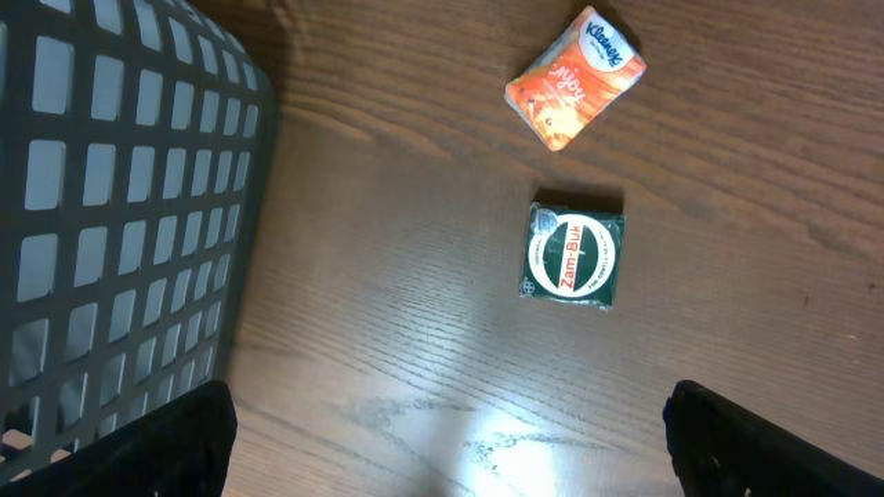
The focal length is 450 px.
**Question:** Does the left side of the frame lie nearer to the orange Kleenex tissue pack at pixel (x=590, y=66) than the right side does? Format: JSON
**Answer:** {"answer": "no"}

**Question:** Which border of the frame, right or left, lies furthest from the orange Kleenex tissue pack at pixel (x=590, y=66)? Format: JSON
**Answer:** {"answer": "left"}

